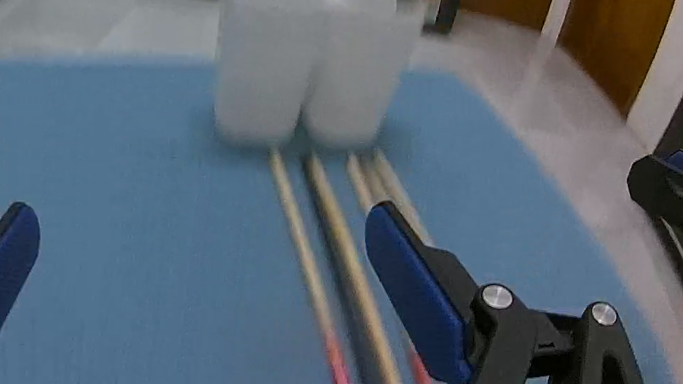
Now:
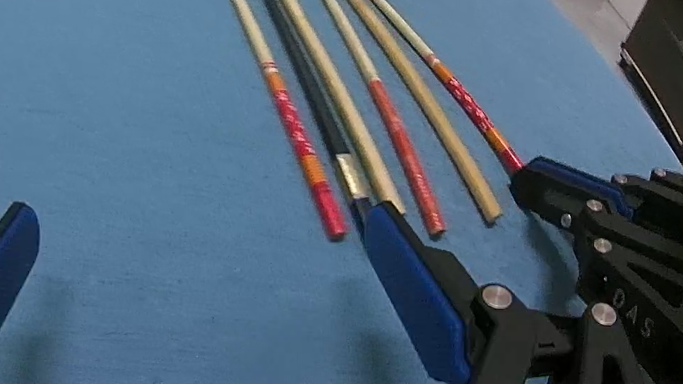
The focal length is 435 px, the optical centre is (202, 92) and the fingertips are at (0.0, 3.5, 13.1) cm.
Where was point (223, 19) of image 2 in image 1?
[285, 264]
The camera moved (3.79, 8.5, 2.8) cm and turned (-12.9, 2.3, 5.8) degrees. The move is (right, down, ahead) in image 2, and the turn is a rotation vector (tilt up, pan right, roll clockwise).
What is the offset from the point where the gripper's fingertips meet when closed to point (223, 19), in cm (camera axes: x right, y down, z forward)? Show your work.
In image 1: (285, 264)
Lens distortion: too large to triangulate
Estimated depth ≈ 22.9 cm
Right of the camera = (x - centre x) × depth / focal length = (223 - 202) × 22.9 / 435 = 1.1 cm
Down from the camera = (y - centre y) × depth / focal length = (19 - 92) × 22.9 / 435 = -3.8 cm
From the fingertips = (right, down, depth) - fingertips = (1.1, -3.8, 22.9) - (0.0, 3.5, 13.1) = (1.1, -7.3, 9.8) cm
Between the fingers? no
